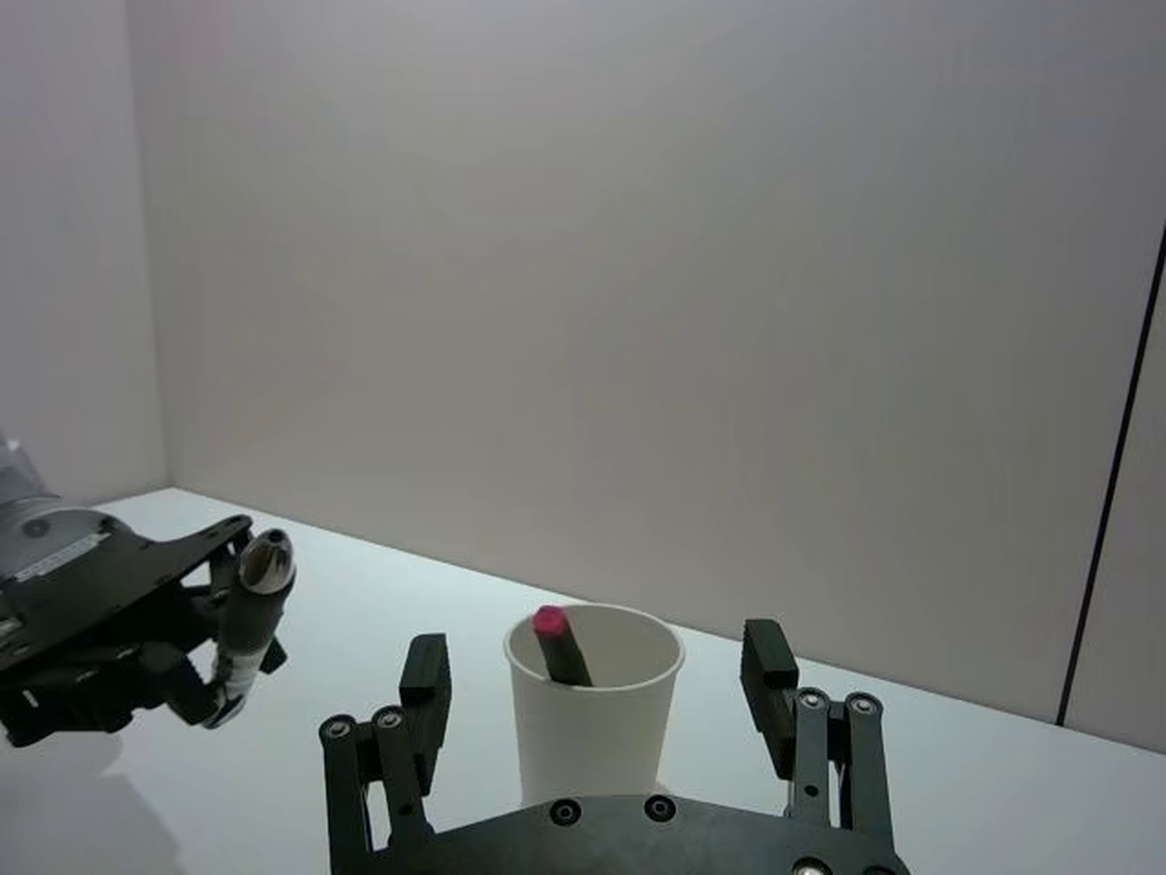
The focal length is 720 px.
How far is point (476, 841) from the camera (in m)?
0.10
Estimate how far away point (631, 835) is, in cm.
9.9
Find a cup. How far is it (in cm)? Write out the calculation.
Location: (589, 739)
Edges: (514, 709), (670, 693)
Apparent span = √((670 − 514)² + (709 − 693)²) = 157 px
True span ≈ 7.3 cm
Distance = focal length × true span / apparent span = 720 × 7.3 / 157 = 33.5 cm
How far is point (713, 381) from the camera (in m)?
0.56
